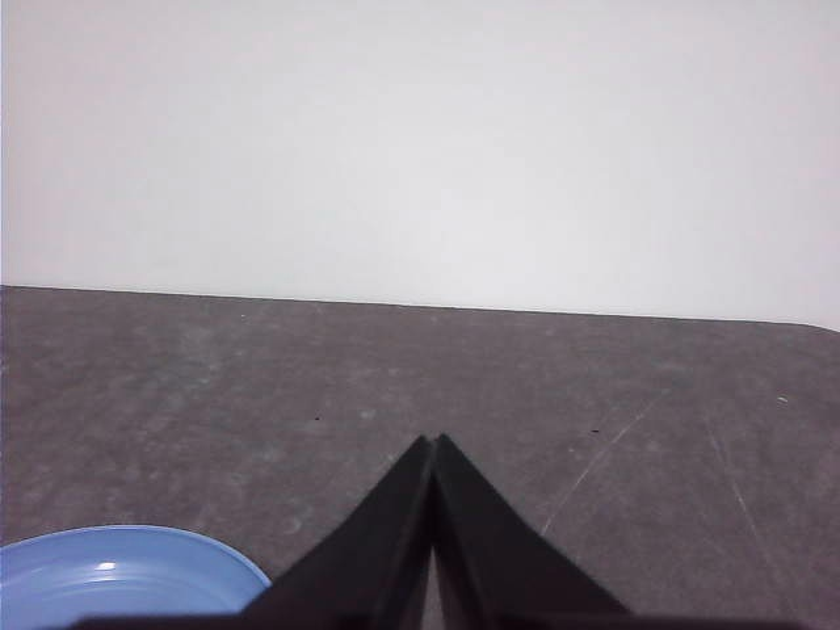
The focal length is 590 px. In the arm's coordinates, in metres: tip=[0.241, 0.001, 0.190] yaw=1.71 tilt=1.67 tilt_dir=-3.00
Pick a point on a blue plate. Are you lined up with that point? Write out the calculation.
Blue plate: at (120, 575)
Where the gripper would land, going straight down: below the picture
Gap right in the picture ≈ -0.159 m
Gap up in the picture ≈ 0.146 m
Picture right, in the arm's axes = (cos(yaw), sin(yaw)) = (cos(1.71), sin(1.71)) = (-0.139, 0.990)
Picture up, in the arm's axes = (-sin(yaw), cos(yaw)) = (-0.990, -0.139)
Move = gap right × picture right + gap up × picture up = -0.159 × (-0.139, 0.990) + 0.146 × (-0.990, -0.139) = (-0.122, -0.178) m
Goal = tip + move = (0.241, 0.001) + (-0.122, -0.178) = (0.119, -0.177) m
Distance to move = √((-0.122)² + (-0.178)²) = 0.216 m
Lined up (within 0.02 m)? 0.216 ≥ 0.02, so no
